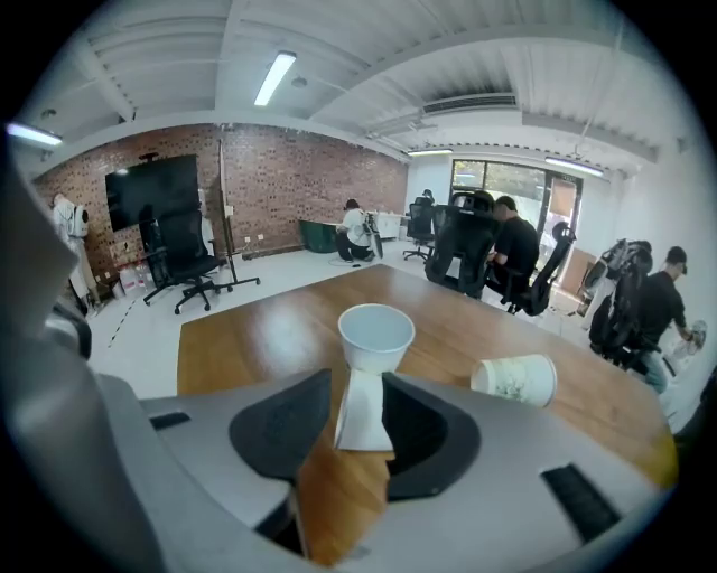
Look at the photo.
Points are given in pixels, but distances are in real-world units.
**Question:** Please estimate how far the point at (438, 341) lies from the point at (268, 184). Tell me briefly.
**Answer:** Estimated: 353 cm.

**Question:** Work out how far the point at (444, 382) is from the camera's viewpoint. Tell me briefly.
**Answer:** Roughly 20 cm.

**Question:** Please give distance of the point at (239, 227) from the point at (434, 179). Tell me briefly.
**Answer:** Looks like 511 cm.

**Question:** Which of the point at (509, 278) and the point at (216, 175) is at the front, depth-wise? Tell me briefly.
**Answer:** The closer one is the point at (509, 278).

